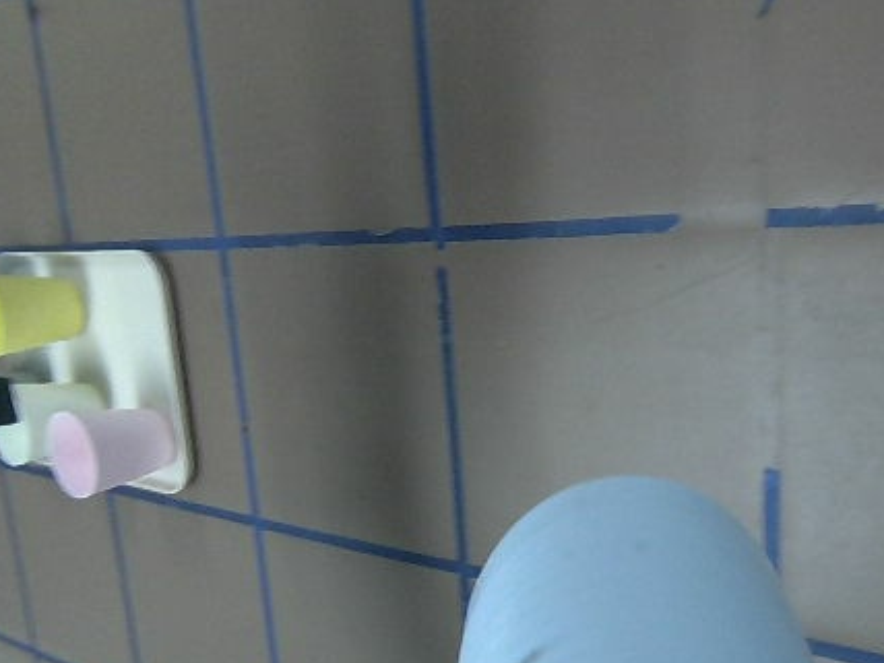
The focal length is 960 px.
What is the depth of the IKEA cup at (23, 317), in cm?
88.1
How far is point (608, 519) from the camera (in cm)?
16.6
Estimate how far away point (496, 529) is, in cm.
67.2
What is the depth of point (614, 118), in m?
0.548
